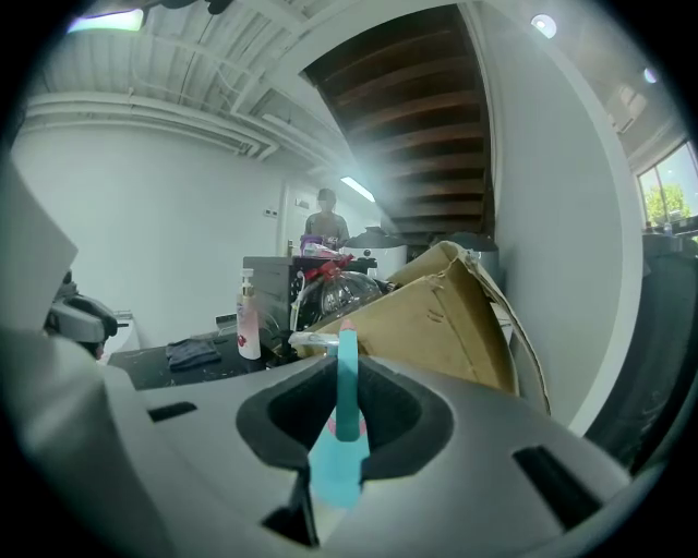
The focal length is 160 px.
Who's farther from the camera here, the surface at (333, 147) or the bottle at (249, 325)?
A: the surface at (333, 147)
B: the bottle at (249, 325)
A
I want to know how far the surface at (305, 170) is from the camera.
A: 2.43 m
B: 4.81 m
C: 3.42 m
A
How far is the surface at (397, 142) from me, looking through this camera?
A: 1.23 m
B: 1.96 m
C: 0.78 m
A
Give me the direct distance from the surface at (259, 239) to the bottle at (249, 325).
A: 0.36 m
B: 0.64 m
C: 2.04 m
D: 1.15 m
C
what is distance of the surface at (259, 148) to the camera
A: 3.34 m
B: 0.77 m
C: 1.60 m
C
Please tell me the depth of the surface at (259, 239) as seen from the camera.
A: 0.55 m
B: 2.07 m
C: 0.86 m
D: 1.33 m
B
